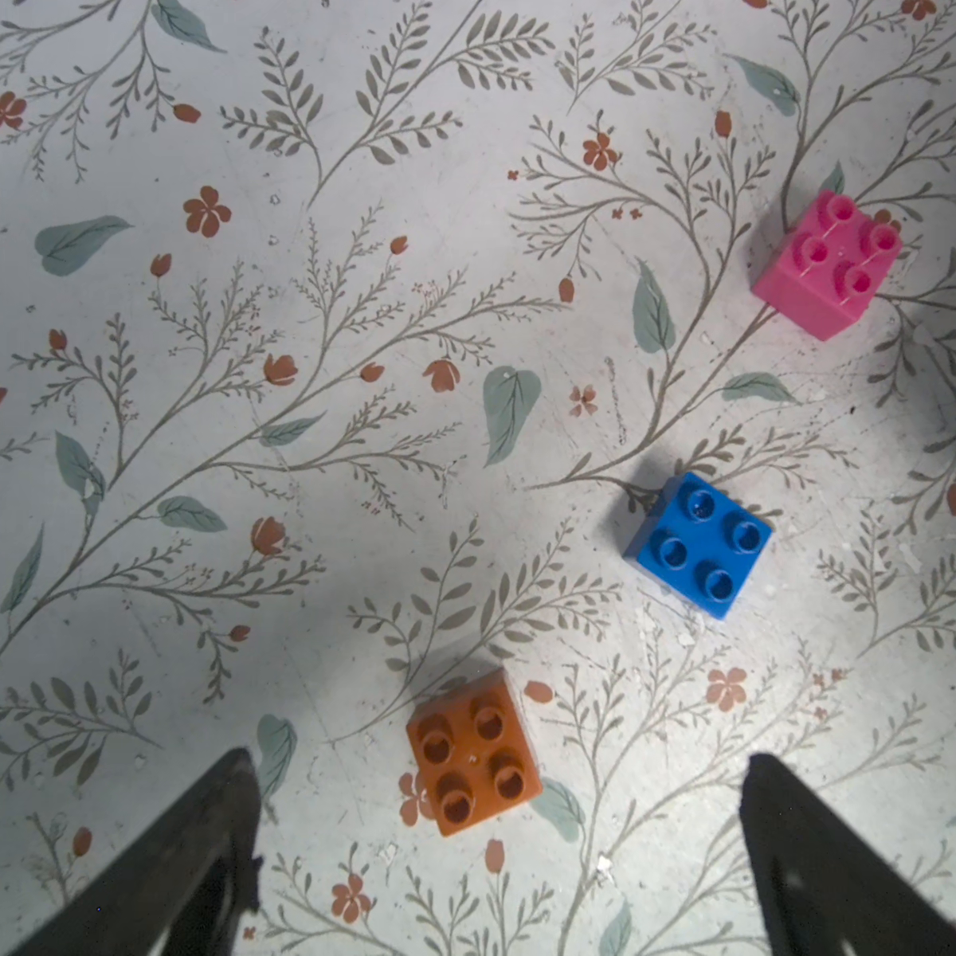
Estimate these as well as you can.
Suppose the pink end brick at (x=832, y=260) slid a tiny bit left within the picture. Would its on-screen distance from the orange brick at (x=465, y=731) grow?
Answer:
no
If the blue brick at (x=699, y=542) is to end up where the orange brick at (x=465, y=731) is now, must it go left or right in the camera view?
Answer:
left
